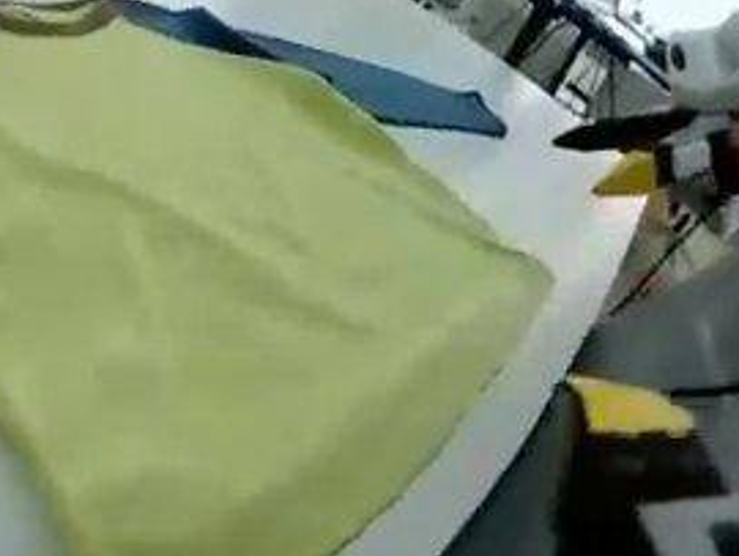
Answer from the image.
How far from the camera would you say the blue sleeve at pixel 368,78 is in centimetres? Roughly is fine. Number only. 56
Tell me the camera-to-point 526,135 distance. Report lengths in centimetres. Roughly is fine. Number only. 67
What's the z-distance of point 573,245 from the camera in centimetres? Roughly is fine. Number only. 51
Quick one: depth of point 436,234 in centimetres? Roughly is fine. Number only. 41
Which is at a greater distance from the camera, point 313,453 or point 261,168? point 261,168
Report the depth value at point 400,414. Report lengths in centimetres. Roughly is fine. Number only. 28
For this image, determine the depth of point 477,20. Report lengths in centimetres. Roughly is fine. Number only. 249
